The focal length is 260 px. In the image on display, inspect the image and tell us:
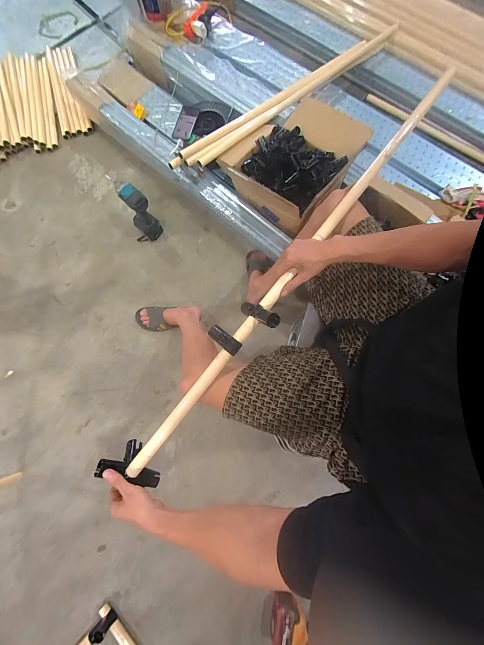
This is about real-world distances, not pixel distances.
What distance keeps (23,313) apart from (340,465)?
126.3cm

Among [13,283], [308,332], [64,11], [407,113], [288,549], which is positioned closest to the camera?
[288,549]

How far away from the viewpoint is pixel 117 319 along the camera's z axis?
1036 mm

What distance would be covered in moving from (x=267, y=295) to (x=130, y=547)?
3.260ft

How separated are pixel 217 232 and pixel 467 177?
104.5cm

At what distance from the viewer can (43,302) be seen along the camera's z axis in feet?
3.48

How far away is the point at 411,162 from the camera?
1.08m

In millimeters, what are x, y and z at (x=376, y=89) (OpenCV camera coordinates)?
(654, -1140, 1254)

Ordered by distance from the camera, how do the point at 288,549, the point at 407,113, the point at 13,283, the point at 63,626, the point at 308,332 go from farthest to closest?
the point at 407,113
the point at 13,283
the point at 63,626
the point at 308,332
the point at 288,549

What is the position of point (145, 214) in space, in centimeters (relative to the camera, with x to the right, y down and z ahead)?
(-38.2, -42.9, 101.6)

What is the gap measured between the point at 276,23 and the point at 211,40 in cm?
36.7

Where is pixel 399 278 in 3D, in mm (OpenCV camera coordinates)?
(332, -93, 540)

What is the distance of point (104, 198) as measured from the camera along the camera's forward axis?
1.17 m

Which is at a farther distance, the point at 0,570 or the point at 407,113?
the point at 407,113

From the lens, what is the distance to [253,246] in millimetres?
1096

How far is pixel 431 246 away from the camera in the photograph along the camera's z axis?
1.434ft

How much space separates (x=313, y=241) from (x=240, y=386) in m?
0.35

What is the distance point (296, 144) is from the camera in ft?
3.04

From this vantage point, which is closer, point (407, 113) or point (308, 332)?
point (308, 332)

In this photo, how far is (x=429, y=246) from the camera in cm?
43.8

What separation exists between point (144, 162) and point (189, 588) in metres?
1.65

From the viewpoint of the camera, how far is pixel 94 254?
111.9cm

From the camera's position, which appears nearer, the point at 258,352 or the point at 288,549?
the point at 288,549
